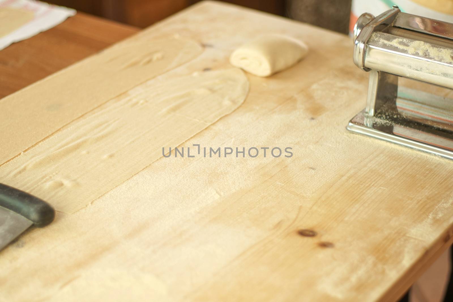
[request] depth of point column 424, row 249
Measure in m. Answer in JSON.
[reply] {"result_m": 0.746}
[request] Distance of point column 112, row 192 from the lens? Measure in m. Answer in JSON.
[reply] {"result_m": 0.823}
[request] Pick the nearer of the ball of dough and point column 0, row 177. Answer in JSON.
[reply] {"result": "point column 0, row 177"}
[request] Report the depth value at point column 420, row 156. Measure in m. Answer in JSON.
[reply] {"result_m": 0.865}
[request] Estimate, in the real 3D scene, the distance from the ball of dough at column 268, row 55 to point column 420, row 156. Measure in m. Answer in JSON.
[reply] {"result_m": 0.271}
